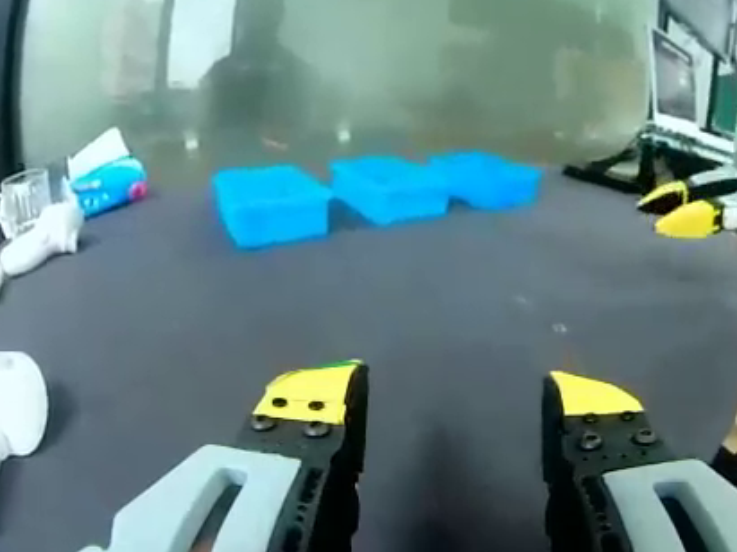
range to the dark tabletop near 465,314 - 29.4 centimeters
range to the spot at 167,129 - 55.9 centimeters
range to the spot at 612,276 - 33.5 centimeters
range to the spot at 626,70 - 92.0 centimeters
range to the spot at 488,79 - 75.2 centimeters
